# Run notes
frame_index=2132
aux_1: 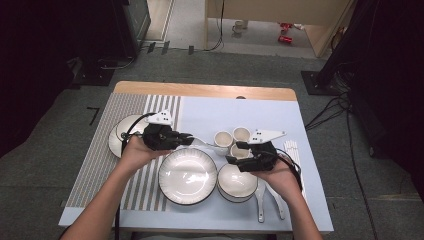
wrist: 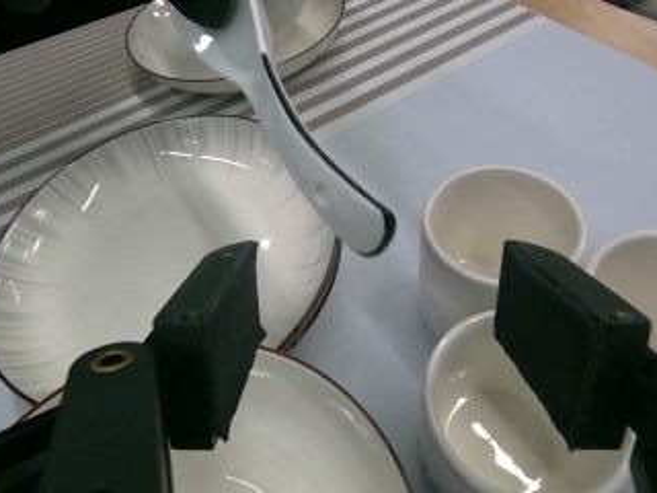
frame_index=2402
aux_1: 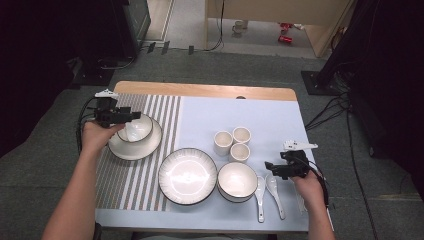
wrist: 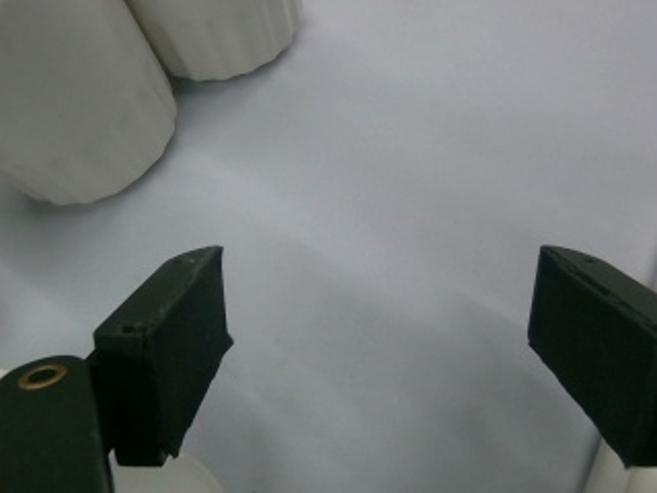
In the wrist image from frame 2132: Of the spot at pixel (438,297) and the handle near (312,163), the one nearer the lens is the handle near (312,163).
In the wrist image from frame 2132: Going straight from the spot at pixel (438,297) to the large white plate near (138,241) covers 18 centimeters.
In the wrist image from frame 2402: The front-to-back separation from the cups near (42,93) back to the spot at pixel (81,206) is 4 centimeters.
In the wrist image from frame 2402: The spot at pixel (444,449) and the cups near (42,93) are 13 centimeters apart.
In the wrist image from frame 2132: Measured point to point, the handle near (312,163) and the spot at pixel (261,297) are 12 centimeters apart.
